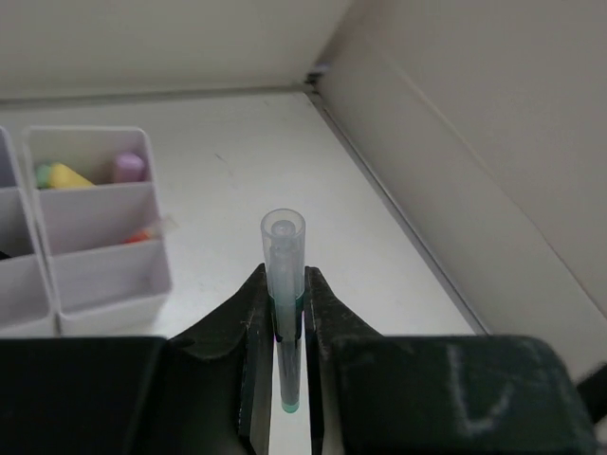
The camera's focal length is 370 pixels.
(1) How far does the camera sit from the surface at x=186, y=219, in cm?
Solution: 47.8 cm
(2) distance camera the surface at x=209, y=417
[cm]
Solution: 5.6 cm
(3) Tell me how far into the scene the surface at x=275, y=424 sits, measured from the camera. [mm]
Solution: 403 mm
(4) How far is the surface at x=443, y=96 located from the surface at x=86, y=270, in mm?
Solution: 606 mm
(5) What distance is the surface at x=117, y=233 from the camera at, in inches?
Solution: 15.3 in
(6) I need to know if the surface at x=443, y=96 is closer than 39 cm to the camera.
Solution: no
